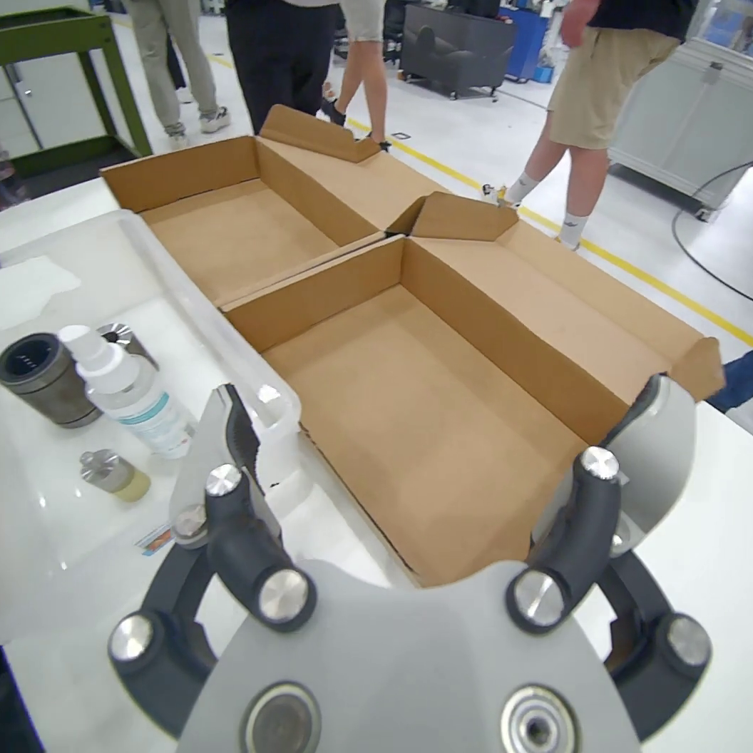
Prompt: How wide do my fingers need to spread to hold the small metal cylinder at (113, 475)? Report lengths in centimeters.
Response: About 2.6cm, judging by the image.

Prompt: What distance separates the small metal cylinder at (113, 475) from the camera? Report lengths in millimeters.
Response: Roughly 234mm.

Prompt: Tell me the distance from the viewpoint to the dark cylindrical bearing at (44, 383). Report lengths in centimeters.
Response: Roughly 24.3cm.

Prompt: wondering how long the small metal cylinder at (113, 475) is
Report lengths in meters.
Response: That's around 0.055m.

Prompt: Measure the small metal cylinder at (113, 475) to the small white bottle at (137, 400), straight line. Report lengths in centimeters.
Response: Estimated: 6.6cm.

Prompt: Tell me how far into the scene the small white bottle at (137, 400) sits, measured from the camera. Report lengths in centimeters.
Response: It's roughly 21.9cm from the lens.

